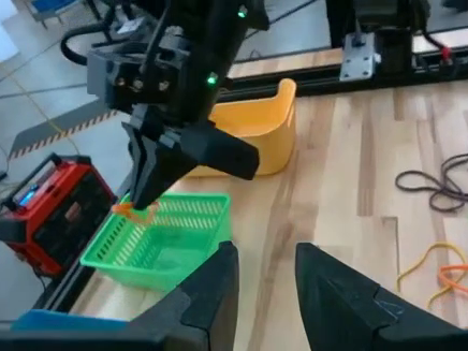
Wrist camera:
Would the hand remain short of the green basket seen at [148, 253] following a 20 cm forward move along its axis? Yes or no?
Answer:
Yes.
Say whether the arm needs to shift left or right to align with the green basket seen at [148, 253].
Answer:
Left.
